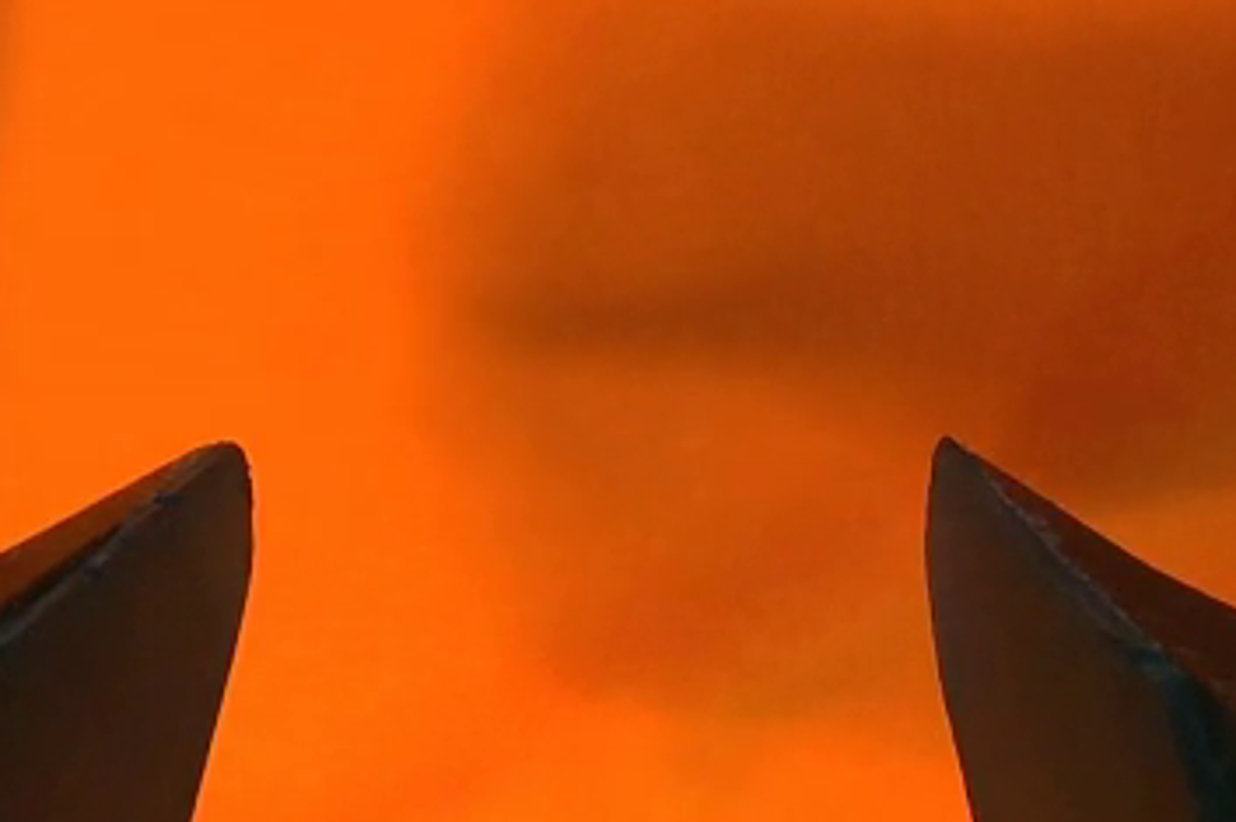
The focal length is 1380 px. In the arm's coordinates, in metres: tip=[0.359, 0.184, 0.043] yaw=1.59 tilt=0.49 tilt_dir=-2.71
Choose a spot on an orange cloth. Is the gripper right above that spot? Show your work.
Orange cloth: pixel (582, 15)
Spot straight below the gripper: (632, 382)
Offset right in the image ≈ -0.005 m
Offset up in the image ≈ 0.046 m
Image right, in the arm's axes = (cos(yaw), sin(yaw)) = (cos(1.59), sin(1.59)) = (-0.019, 1.000)
Image up, in the arm's axes = (-sin(yaw), cos(yaw)) = (-1.000, -0.019)
Move = offset right * image right + offset up * image up = -0.005 * (-0.019, 1.000) + 0.046 * (-1.000, -0.019) = (-0.046, -0.006) m
Target = tip + move = (0.359, 0.184) + (-0.046, -0.006) = (0.313, 0.178) m
Distance to move = sqrt((-0.046)^2 + (-0.006)^2) = 0.046 m
Lined up (within 0.02 m)? 0.046 >= 0.02, so no
